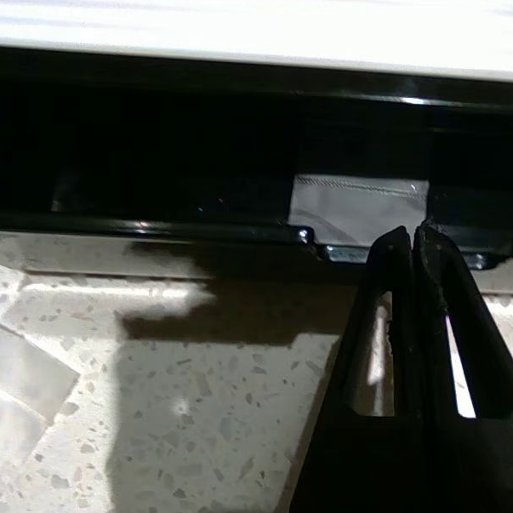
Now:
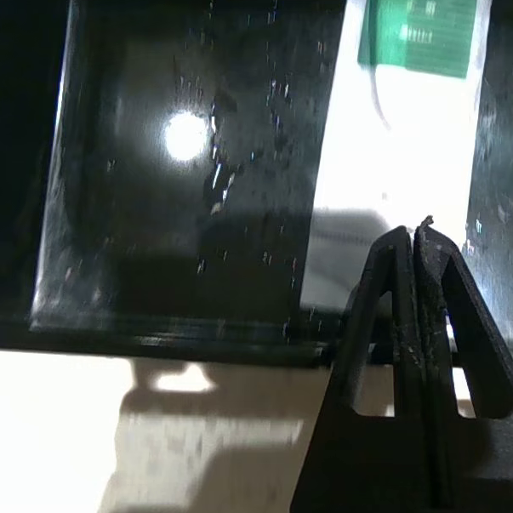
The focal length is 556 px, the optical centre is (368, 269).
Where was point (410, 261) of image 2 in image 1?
on the gripper
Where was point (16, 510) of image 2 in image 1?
out of view
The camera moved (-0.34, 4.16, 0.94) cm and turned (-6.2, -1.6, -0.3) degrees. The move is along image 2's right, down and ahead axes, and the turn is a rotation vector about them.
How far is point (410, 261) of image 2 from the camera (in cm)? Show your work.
Same point in image 1: it moves with the camera, so can't triangulate
Depth by eye ≈ 12.3 cm
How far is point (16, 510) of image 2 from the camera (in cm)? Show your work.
Same point in image 1: out of view, so can't triangulate
Depth by eye ≈ 14.2 cm
